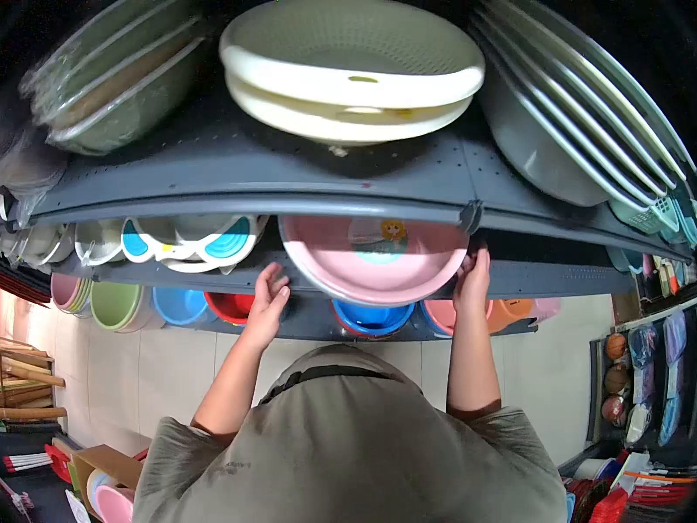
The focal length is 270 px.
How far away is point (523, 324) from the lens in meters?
1.442

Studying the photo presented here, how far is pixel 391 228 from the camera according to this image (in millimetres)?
625

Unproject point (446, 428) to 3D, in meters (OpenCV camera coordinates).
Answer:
(0.116, 0.195, 0.256)

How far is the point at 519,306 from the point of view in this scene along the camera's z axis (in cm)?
115.9

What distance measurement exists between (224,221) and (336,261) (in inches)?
10.59

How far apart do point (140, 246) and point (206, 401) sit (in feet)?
0.952

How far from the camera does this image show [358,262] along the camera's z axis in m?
0.594

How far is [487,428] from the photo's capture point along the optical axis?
0.271 m

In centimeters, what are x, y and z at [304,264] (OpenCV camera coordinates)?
(-7.4, 0.6, 45.2)

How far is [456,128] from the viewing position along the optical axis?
0.287 meters

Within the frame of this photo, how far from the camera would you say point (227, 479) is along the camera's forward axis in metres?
0.174

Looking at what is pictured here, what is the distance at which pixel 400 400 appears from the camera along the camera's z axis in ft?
1.014

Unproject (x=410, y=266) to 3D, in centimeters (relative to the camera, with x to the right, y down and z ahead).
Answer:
(13.8, 1.2, 59.4)

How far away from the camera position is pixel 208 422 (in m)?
0.331

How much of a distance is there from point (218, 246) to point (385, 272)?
35.4cm
